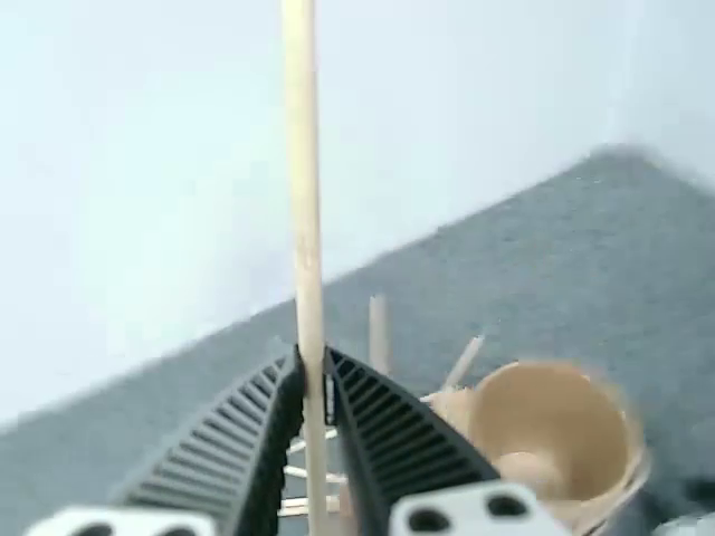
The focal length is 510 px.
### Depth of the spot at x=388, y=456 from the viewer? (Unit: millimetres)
88

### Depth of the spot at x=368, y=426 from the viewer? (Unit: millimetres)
95

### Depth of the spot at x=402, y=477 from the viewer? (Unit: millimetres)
83

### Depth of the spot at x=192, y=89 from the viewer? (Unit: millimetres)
465

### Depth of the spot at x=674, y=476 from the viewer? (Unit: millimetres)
434

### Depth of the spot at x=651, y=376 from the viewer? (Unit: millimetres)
506

